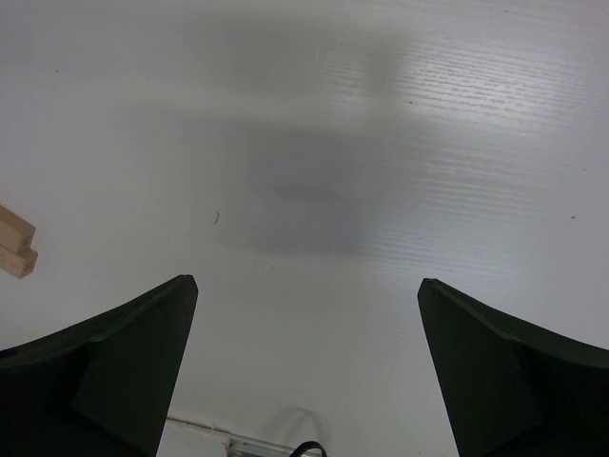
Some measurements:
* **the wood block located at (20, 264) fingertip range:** 12.2 inches.
